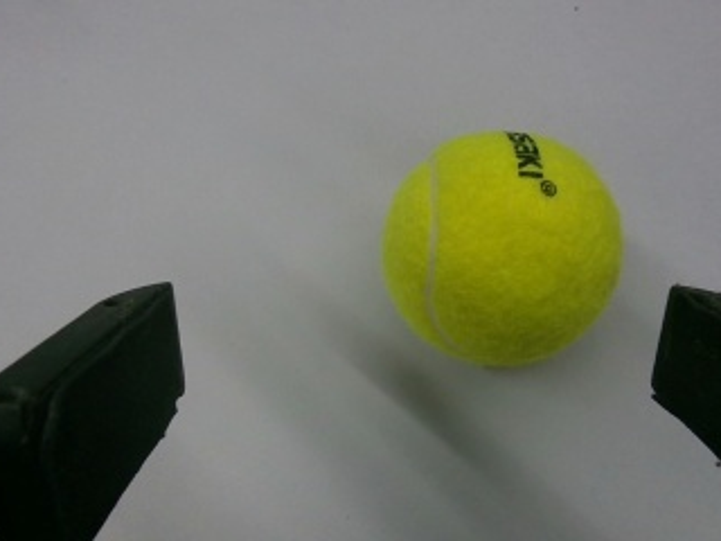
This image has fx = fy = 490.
depth of the loose tennis ball at <501, 251> ... 0.110 meters.
the loose tennis ball at <501, 251> est. width ... 0.060 meters.
